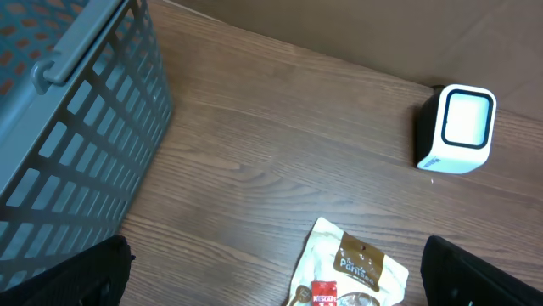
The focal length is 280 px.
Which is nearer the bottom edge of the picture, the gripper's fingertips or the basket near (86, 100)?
The gripper's fingertips are nearer the bottom of the picture than the basket near (86, 100).
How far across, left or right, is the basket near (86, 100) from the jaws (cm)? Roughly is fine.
Maybe 14 cm to the left.
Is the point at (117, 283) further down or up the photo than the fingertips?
The point at (117, 283) is further down in the photo.
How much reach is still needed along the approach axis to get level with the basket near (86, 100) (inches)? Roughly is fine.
Still 5 in.
